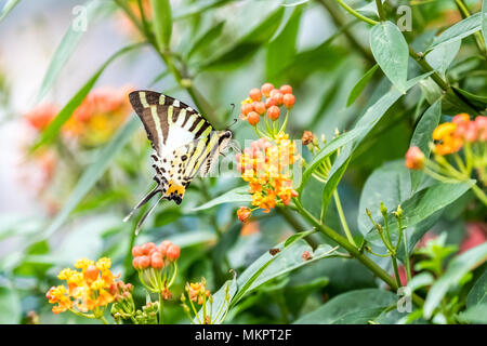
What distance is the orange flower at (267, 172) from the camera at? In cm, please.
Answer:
approx. 29 cm
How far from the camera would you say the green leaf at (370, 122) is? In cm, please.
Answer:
approx. 29 cm
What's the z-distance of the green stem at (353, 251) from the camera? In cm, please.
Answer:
approx. 31 cm
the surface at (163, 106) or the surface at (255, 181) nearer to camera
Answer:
the surface at (255, 181)
